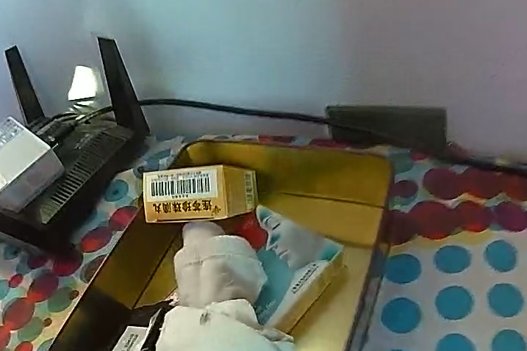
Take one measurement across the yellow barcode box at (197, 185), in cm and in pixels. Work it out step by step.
Real size ≈ 3.0 cm
Opposite edges: (196, 167), (201, 219)
Size in the image = √((201 - 196)² + (219 - 167)²) = 52 px
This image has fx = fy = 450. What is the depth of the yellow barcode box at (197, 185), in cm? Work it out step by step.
Distance = focal length × real size / size in the image = 450 × 3.0 / 52 = 26.0 cm
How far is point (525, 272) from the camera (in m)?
0.239
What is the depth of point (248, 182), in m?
0.293
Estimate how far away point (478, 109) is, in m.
0.299
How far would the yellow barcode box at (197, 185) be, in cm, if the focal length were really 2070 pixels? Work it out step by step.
Distance = focal length × real size / size in the image = 2070 × 3.0 / 52 = 119.4 cm
